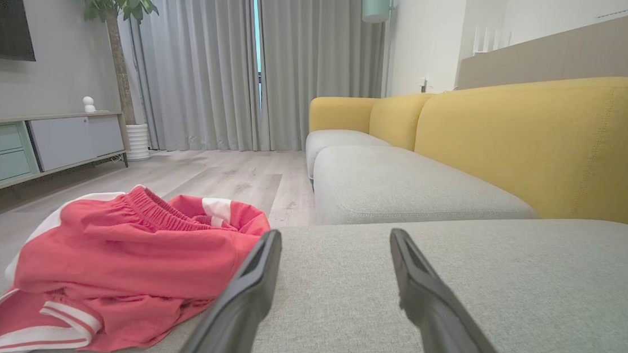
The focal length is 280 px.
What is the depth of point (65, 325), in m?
0.222
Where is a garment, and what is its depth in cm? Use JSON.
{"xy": [112, 265], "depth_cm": 21.6}
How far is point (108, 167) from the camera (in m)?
2.561
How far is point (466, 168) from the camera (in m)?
1.142
